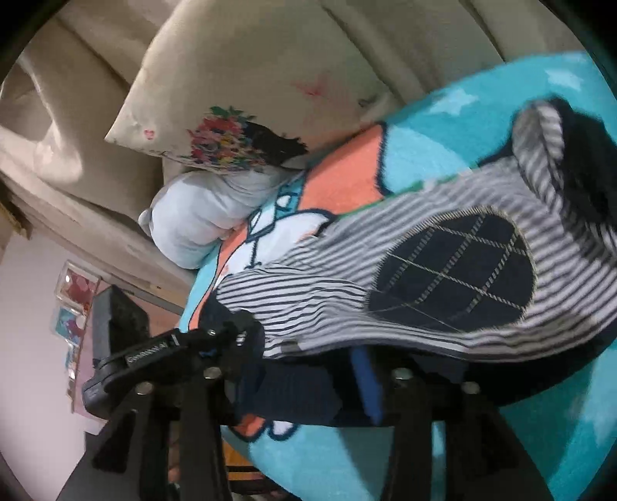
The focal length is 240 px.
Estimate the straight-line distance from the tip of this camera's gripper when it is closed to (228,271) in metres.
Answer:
0.29

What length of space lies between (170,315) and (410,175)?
73.74 inches

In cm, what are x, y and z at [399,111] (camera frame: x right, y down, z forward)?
(10.6, -17.3, 21.1)

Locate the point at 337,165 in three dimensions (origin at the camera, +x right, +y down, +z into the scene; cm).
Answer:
(3.7, -11.4, 25.6)

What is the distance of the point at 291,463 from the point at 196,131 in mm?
335

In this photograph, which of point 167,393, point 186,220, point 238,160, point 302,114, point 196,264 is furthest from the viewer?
point 196,264

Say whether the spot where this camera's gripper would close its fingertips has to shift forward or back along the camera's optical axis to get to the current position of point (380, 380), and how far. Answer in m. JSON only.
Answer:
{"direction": "back", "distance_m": 0.056}

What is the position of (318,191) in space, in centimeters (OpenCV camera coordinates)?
(1.5, -8.4, 26.5)

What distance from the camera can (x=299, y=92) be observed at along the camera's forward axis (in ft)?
0.61

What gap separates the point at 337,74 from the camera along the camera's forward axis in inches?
6.87

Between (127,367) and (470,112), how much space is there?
31.9 centimetres

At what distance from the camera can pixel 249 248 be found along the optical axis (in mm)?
360

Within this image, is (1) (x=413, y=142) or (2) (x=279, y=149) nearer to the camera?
(1) (x=413, y=142)

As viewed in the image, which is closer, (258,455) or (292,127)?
(258,455)

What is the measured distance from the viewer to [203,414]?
0.06 metres

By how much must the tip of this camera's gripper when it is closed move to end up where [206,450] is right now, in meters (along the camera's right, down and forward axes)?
(-0.027, 0.013, -0.085)

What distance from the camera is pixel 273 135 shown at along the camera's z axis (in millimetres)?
238

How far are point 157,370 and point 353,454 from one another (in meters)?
0.13

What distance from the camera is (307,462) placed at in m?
0.12

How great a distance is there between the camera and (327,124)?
232 millimetres

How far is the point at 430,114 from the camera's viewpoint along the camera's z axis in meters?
0.17

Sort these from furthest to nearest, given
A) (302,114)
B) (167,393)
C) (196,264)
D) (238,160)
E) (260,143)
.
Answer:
(196,264)
(238,160)
(260,143)
(302,114)
(167,393)

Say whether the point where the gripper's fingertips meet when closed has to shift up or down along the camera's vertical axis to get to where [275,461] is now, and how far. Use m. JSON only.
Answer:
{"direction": "down", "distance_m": 0.123}

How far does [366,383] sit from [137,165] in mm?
569

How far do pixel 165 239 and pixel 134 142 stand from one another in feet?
0.78

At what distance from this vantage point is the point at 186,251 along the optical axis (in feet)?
1.57
